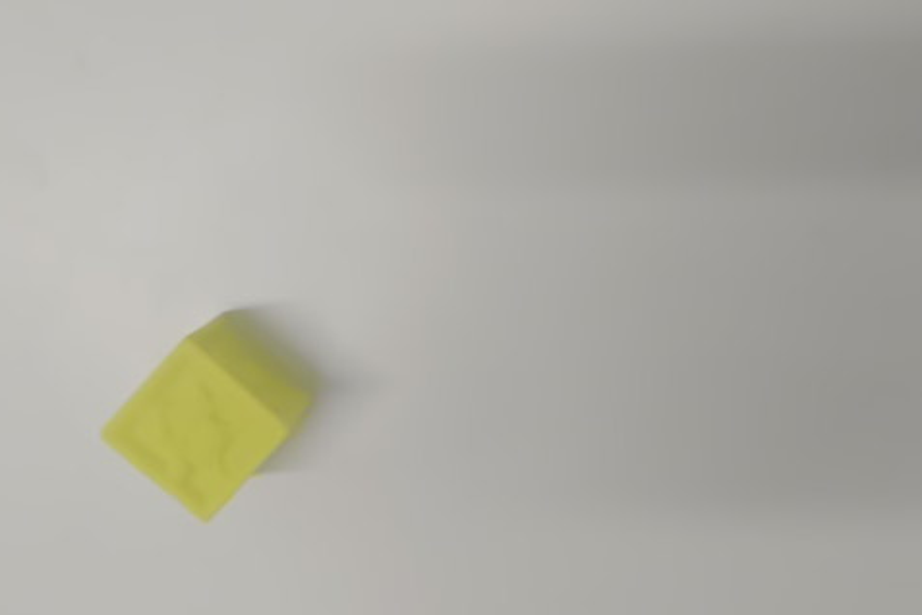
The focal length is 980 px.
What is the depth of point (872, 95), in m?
0.384
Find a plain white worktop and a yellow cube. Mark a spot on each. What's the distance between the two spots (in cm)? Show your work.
Plain white worktop: pixel (619, 260), depth ≈ 40.7 cm
Yellow cube: pixel (211, 412), depth ≈ 38.0 cm
Difference across the image ≈ 17.5 cm
Depth difference = 40.7 - 38.0 = 2.7 cm
Distance = √(difference across the image² + depth difference²) = √(17.5² + 2.7²) = 17.7 cm
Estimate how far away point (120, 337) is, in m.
0.424
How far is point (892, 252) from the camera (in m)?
0.402
